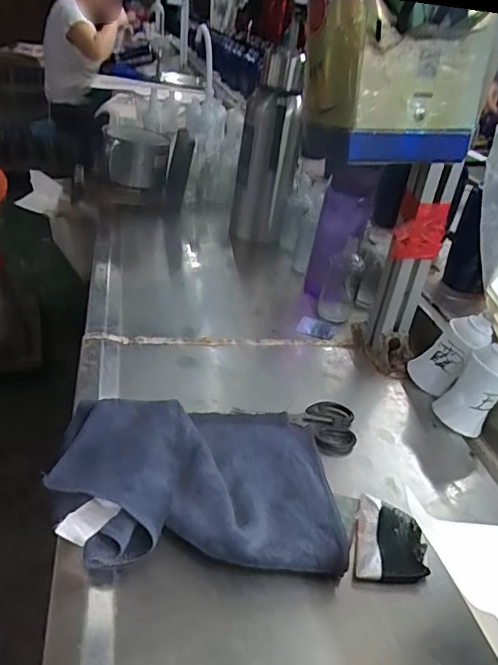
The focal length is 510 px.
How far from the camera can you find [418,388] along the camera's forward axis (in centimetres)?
65.6

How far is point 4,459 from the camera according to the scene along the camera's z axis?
1.180 m

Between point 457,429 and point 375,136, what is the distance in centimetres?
34.2

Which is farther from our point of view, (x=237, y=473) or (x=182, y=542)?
(x=237, y=473)

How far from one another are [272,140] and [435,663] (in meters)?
0.751

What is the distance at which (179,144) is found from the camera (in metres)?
1.018

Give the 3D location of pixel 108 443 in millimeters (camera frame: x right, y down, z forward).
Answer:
(-123, 97, 446)

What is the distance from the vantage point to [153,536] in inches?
15.21

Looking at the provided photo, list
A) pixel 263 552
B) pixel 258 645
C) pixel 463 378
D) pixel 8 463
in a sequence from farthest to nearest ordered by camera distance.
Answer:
pixel 8 463, pixel 463 378, pixel 263 552, pixel 258 645

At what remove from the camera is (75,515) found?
0.385 m

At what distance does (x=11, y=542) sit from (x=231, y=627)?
85.9cm

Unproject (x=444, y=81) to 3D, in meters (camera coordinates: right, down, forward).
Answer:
(0.185, -0.237, 0.480)

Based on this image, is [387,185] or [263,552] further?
[387,185]

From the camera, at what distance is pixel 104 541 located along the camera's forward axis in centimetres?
37.7

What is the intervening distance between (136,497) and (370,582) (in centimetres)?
19.6

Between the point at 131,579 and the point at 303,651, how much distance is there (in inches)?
5.21

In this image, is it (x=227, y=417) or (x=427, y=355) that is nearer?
(x=227, y=417)

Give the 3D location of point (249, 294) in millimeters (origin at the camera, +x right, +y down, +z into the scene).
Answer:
(1, -66, 888)

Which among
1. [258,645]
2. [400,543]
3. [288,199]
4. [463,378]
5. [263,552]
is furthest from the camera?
[288,199]

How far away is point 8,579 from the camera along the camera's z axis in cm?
97.6

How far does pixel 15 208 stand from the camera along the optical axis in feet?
6.366

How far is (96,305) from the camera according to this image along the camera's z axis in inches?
33.22

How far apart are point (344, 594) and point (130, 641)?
163mm
